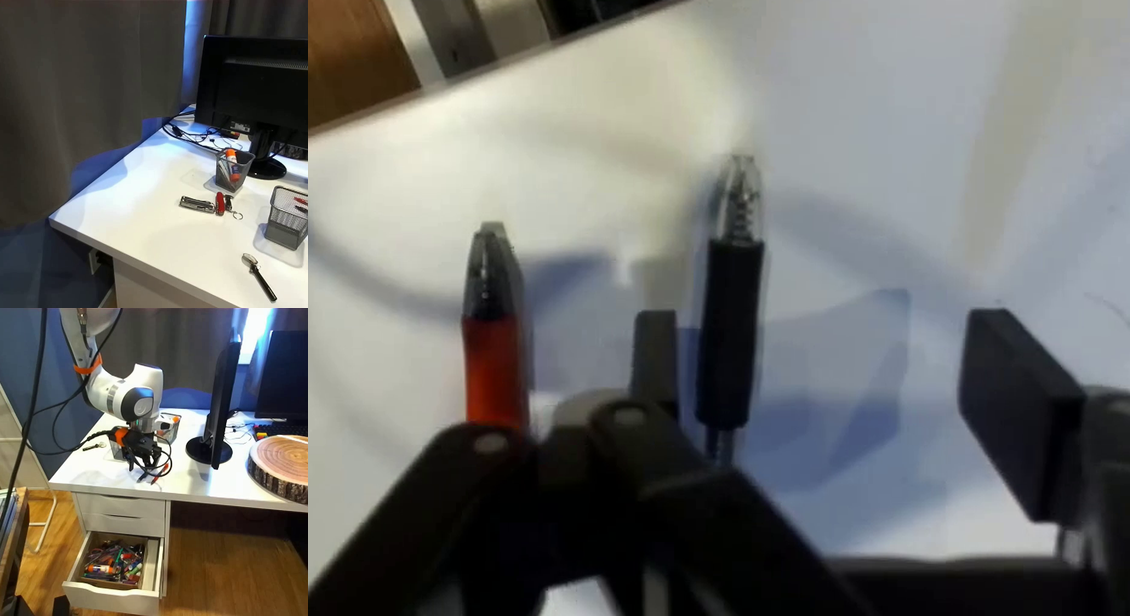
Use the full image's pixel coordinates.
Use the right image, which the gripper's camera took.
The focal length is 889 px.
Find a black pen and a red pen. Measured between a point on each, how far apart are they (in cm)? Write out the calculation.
Black pen: pixel (731, 323), depth ≈ 17.0 cm
Red pen: pixel (496, 371), depth ≈ 16.5 cm
Gap across the image ≈ 4.5 cm
Depth gap = 17.0 − 16.5 = 0.5 cm
Distance = √(gap across the image² + depth gap²) = √(4.5² + 0.5²) = 4.5 cm
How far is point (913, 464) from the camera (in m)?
0.19
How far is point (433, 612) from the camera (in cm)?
8.9
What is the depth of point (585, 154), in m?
0.17
